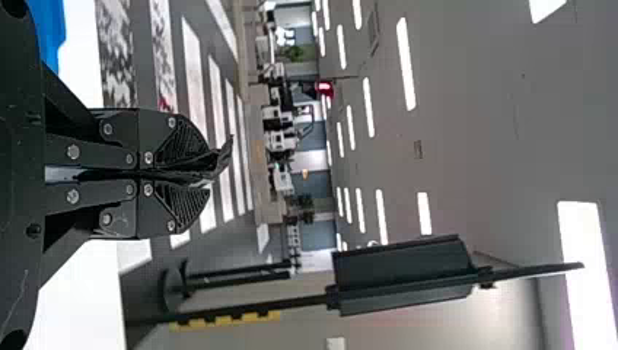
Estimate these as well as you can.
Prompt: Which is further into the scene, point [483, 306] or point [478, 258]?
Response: point [478, 258]

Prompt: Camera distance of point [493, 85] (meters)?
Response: 2.5 metres

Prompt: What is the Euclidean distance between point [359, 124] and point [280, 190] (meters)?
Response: 2.8 metres

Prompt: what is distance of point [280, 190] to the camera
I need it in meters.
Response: 8.6 metres

